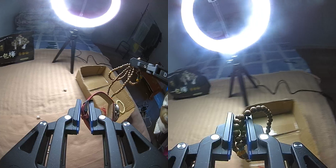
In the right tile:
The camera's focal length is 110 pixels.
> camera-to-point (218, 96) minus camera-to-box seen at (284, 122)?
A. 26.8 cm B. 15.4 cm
B
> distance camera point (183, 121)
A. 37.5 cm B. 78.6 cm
A
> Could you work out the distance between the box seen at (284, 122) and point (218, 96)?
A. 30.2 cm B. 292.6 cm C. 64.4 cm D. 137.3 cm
A
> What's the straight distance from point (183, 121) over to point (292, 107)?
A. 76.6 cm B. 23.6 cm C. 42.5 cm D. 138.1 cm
C
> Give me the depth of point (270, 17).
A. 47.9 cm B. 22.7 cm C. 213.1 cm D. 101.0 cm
B
